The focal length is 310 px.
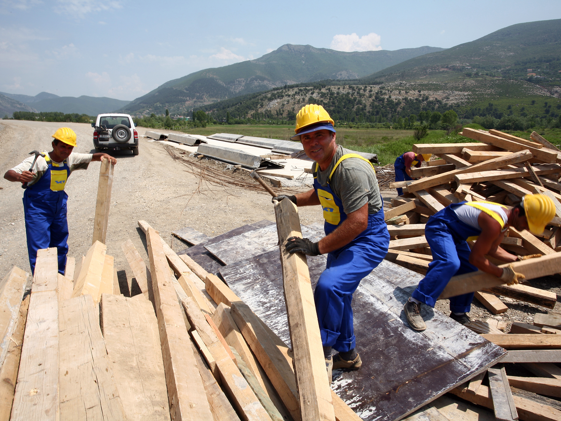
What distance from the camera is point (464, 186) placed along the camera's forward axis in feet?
16.0

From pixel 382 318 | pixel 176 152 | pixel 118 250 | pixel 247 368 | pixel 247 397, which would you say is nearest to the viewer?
pixel 247 397

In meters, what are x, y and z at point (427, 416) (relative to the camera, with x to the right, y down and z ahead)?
(1.02, 1.43, 2.13)

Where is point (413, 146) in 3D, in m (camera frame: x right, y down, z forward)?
(2.44, -1.17, 5.62)

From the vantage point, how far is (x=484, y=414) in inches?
88.5

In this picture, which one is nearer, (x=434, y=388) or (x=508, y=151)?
(x=434, y=388)

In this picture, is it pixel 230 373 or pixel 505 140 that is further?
pixel 505 140

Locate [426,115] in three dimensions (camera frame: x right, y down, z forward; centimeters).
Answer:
(3366, -2176, 7050)

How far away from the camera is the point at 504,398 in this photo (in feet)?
7.04

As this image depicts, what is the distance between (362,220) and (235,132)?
34.6 metres

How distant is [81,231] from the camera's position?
6.05 m

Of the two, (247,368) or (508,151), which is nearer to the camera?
(247,368)

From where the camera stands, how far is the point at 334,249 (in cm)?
222

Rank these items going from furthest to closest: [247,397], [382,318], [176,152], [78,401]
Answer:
[176,152]
[382,318]
[247,397]
[78,401]

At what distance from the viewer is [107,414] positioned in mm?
1418

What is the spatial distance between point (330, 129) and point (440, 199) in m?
3.75

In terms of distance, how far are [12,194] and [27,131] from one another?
1629 cm

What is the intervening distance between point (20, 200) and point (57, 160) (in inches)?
232

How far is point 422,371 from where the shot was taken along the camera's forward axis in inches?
91.5

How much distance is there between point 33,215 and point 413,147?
19.0ft

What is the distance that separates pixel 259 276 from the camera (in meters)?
3.71

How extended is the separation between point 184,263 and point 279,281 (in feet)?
4.24

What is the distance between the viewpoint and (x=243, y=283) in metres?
3.62
